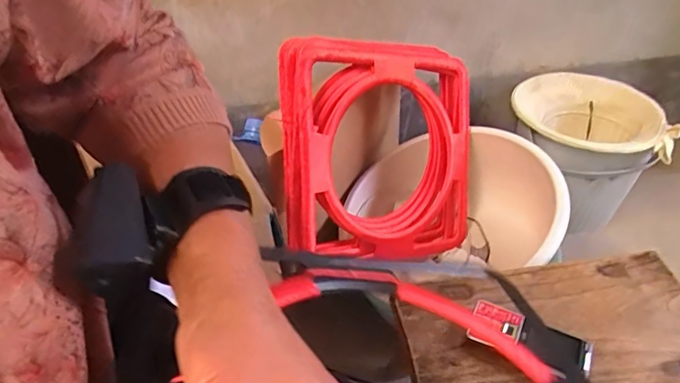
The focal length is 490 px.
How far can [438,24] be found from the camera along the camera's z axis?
3.721ft

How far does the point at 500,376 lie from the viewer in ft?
1.747

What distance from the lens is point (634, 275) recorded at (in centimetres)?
63.3

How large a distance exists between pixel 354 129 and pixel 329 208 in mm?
241

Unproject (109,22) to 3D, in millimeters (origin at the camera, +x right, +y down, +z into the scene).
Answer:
(-133, -97, 285)

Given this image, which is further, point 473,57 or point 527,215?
point 473,57

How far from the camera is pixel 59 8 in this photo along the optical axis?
0.260 metres

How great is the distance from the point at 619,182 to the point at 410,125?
0.469m

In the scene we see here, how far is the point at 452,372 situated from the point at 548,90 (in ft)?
2.679

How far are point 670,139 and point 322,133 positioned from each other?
2.261 feet

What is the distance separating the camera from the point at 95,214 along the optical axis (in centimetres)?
24.7

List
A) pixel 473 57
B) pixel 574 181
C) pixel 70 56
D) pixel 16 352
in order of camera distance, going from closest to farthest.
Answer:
pixel 16 352 → pixel 70 56 → pixel 574 181 → pixel 473 57

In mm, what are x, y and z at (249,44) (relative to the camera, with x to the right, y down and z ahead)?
(-162, -264, 886)

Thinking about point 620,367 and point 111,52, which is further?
point 620,367

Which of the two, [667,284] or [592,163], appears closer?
[667,284]

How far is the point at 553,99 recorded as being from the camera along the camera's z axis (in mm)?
1123

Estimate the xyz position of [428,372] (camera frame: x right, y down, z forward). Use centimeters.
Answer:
(9.7, 19.6, 53.7)

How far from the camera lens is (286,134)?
29.19 inches

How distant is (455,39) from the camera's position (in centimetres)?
111.9

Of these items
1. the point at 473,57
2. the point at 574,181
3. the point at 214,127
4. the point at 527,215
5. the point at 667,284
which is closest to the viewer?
the point at 214,127

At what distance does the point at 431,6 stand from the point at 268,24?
42.8 cm

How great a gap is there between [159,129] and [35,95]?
7.9cm

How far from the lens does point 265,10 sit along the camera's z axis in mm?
872
